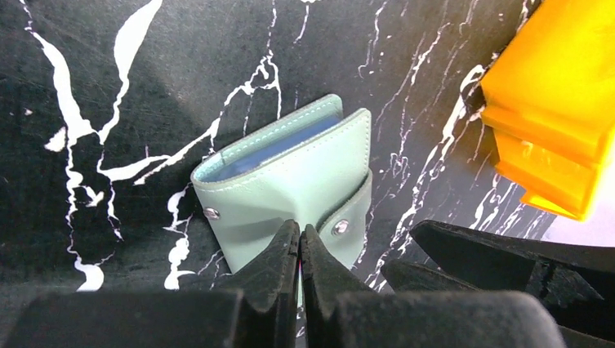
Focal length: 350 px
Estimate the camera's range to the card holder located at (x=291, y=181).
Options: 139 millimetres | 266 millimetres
139 millimetres
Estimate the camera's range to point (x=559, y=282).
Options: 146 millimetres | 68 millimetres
146 millimetres
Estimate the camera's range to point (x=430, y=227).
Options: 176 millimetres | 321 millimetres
176 millimetres
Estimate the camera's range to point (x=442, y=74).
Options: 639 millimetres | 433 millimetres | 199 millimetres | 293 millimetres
199 millimetres
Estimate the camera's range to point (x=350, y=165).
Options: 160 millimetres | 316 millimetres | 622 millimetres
160 millimetres
